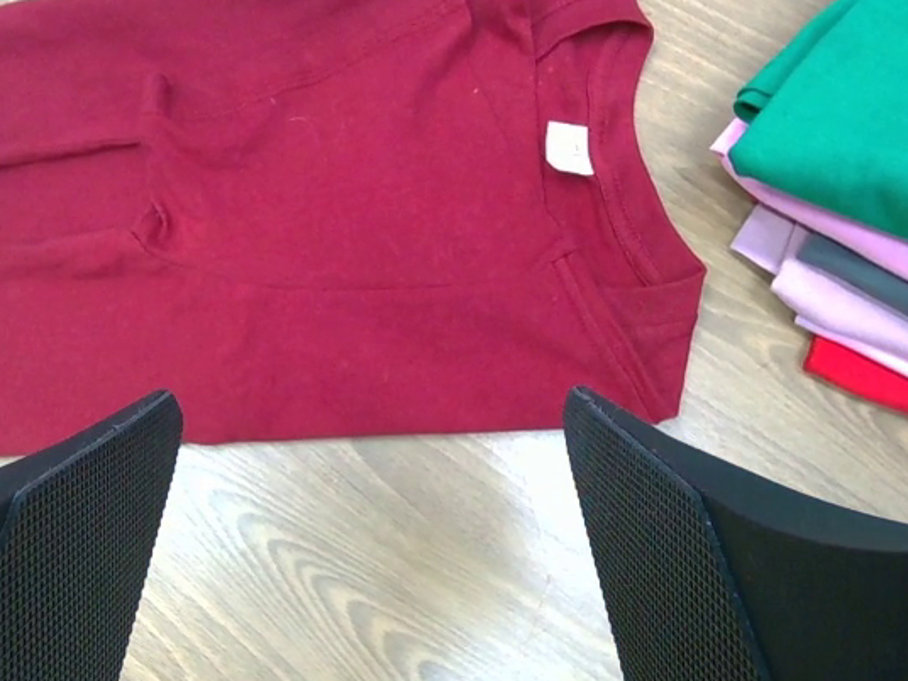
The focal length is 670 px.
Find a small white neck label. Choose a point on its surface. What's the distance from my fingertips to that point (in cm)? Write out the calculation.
Where the fingertips would meet: pixel (367, 405), depth ≈ 14.9 cm
Small white neck label: pixel (568, 139), depth ≈ 33.8 cm
Ahead = object depth - fingertip depth = 33.8 - 14.9 = 18.9 cm
Right of the fingertips ≈ 9.5 cm
Down from the fingertips ≈ -11.0 cm
Straight-line distance = √(ahead² + right² + down²) = √(18.9² + 9.5² + (-11.0)²) = 23.8 cm
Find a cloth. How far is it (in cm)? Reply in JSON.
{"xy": [256, 190], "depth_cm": 35.2}
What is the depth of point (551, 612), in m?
0.298
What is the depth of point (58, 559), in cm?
9.7
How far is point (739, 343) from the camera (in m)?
0.315
